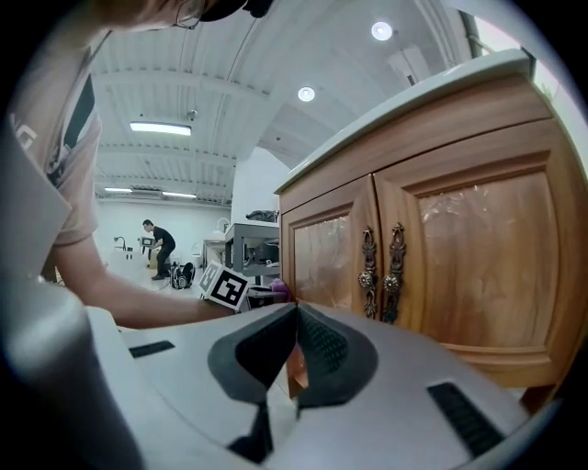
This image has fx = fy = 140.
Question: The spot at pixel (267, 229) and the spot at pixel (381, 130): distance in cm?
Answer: My estimate is 90.0cm.

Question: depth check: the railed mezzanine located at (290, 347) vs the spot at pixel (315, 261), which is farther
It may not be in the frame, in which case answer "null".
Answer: null

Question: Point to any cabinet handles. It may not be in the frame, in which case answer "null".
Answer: (391, 282)

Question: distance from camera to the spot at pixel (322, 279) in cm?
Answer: That's 27.2cm.

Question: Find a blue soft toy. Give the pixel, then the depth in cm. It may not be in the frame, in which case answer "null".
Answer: null

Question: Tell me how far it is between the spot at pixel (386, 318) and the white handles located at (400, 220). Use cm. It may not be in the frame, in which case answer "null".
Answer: null

